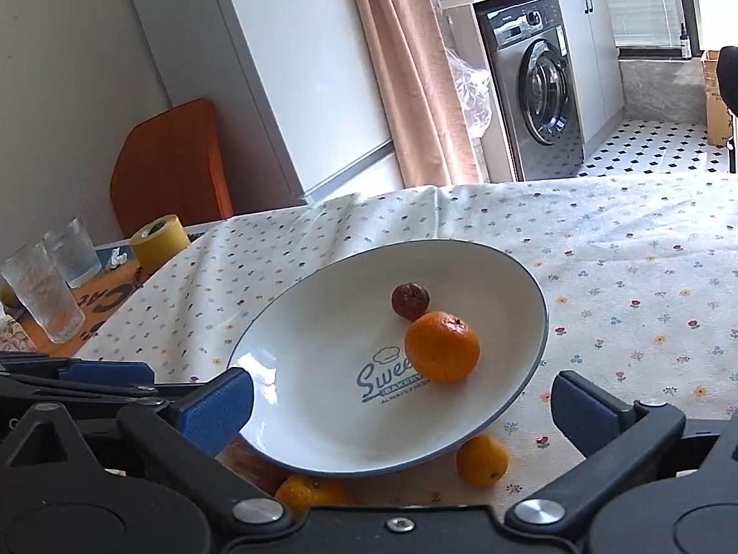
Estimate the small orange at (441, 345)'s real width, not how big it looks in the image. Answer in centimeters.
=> 4.4cm
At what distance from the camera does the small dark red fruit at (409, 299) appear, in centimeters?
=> 33.5cm
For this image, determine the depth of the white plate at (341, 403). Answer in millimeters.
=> 290mm
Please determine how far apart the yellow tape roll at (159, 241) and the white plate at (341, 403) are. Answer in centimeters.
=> 41.4cm
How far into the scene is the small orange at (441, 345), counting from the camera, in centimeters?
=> 26.9cm
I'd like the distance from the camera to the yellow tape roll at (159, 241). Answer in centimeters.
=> 57.4cm
